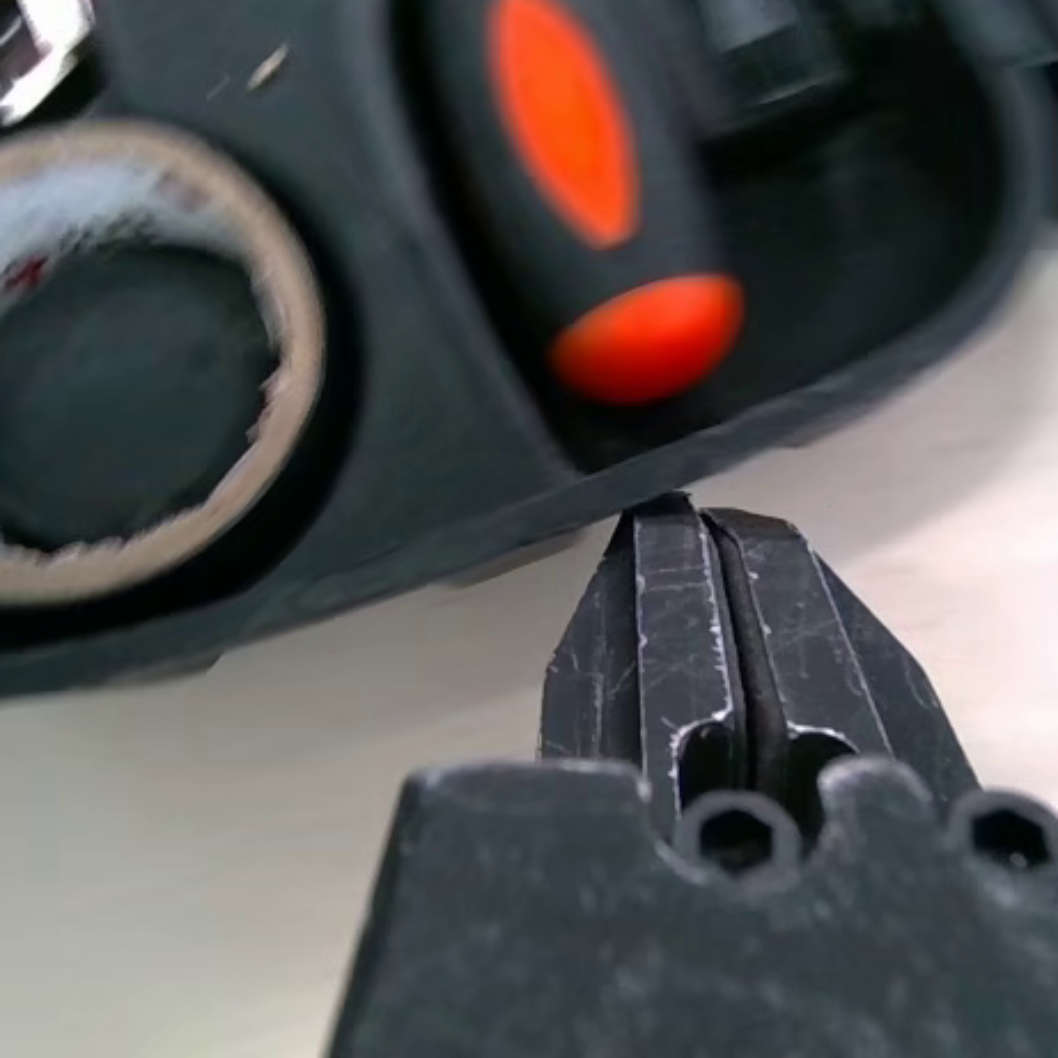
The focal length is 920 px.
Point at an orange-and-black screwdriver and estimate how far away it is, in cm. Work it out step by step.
Position in the image: (579, 168)
Edge pixels: (475, 205), (675, 123)
Span in the image = sqrt((675 - 475)^2 + (205 - 123)^2) = 216 px
Actual span: about 2.7 cm
Depth = focal length * actual span / span in the image = 920 * 2.7 / 216 = 11.5 cm
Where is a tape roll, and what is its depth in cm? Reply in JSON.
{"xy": [58, 196], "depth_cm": 11.0}
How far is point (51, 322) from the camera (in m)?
0.116
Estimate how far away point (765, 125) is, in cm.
12.6
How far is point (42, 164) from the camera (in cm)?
10.8
